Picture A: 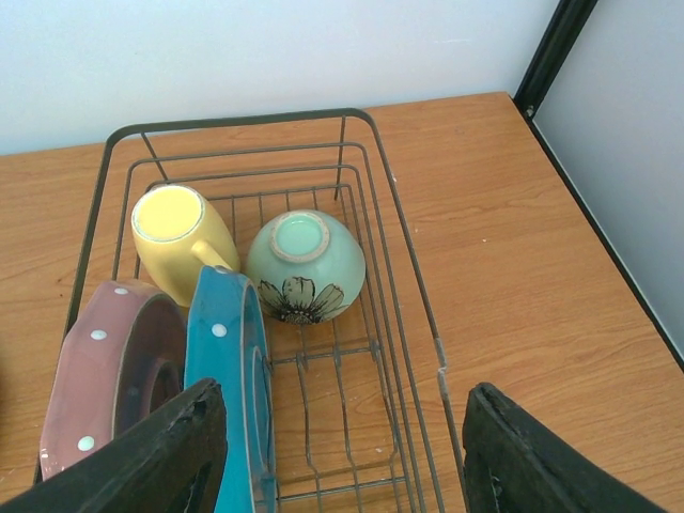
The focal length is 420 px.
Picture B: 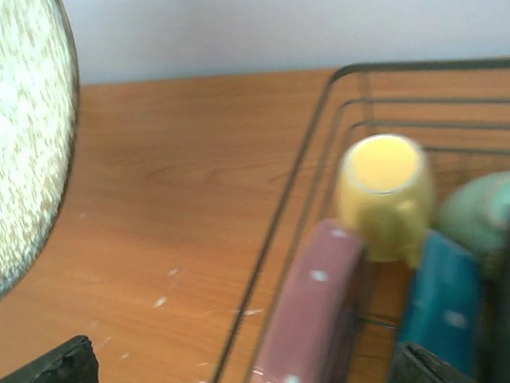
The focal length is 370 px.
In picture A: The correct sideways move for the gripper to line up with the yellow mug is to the left.
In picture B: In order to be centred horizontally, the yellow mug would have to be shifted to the left.
